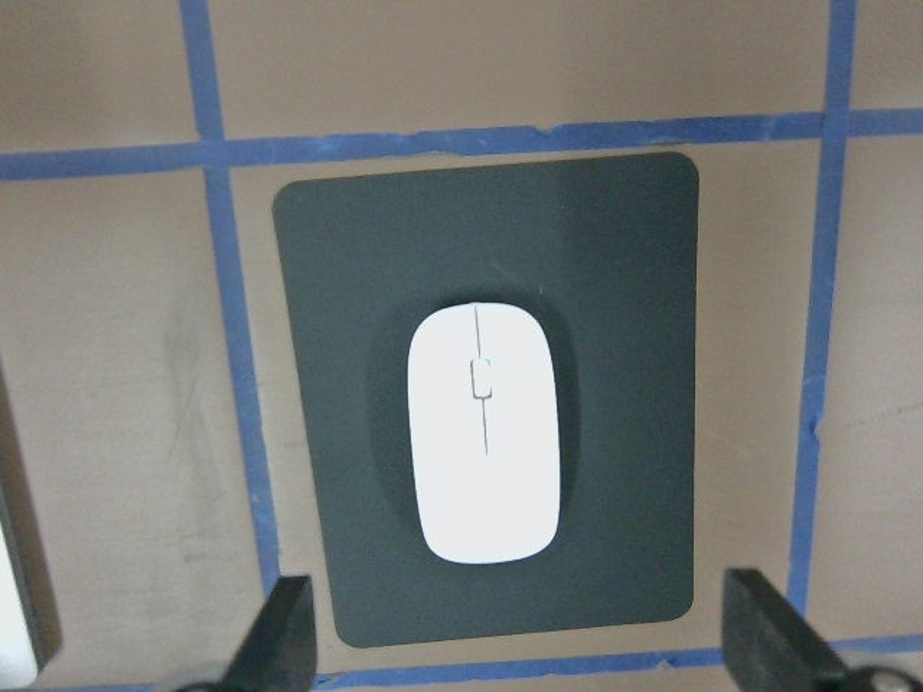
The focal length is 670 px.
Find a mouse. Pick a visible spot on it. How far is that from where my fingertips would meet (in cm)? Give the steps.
Where the fingertips would meet: at (513, 587), depth ≈ 16.0 cm
Mouse: at (482, 400), depth ≈ 25.6 cm
Ahead = object depth - fingertip depth = 25.6 - 16.0 = 9.6 cm
Right of the fingertips ≈ -0.5 cm
Down from the fingertips ≈ -3.7 cm
Straight-line distance = √(ahead² + right² + down²) = √(9.6² + (-0.5)² + (-3.7)²) = 10.3 cm
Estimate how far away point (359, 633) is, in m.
0.306
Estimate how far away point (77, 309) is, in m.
0.264
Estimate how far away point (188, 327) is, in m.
0.267
